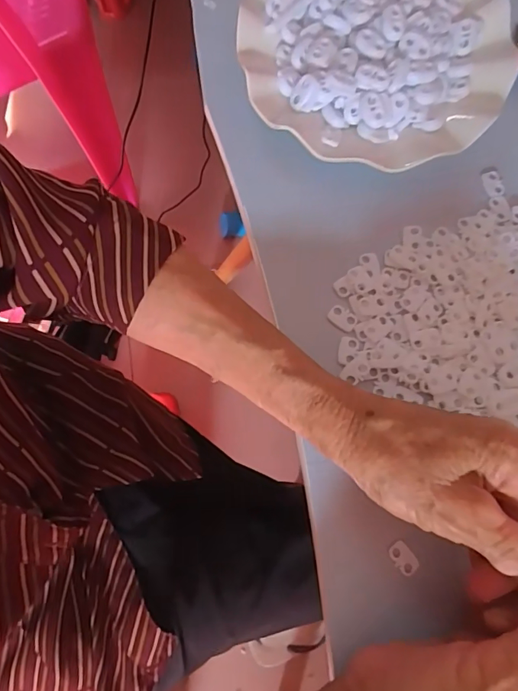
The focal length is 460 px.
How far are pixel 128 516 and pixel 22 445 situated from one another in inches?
4.56

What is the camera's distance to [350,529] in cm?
27.7

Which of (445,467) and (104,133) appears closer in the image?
(445,467)

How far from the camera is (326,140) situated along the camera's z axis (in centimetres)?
29.8

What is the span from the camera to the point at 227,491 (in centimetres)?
43.8

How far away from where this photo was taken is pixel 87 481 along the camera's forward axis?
14.13 inches

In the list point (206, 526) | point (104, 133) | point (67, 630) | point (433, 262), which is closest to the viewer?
point (433, 262)

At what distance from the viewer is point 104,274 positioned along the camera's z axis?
0.866 feet

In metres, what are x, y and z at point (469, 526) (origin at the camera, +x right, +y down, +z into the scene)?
(0.088, 0.076, 0.198)

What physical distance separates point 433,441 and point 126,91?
1.521 metres

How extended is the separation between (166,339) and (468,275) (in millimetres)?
193

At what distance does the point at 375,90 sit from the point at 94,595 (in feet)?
1.370

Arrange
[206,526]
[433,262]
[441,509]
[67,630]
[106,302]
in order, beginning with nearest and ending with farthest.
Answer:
[441,509] → [106,302] → [433,262] → [67,630] → [206,526]

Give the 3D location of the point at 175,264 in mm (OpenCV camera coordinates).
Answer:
(-50, -47, 266)

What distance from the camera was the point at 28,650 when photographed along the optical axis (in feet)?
1.067

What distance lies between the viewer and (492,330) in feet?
0.968

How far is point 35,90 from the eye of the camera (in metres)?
0.684

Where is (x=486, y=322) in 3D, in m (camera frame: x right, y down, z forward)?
(0.140, -0.014, 0.296)

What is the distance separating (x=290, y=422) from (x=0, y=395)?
190 mm

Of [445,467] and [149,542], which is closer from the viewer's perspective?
[445,467]

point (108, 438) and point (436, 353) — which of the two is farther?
point (108, 438)

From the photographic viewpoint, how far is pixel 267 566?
39.2 centimetres

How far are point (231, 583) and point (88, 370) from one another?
22.0 centimetres
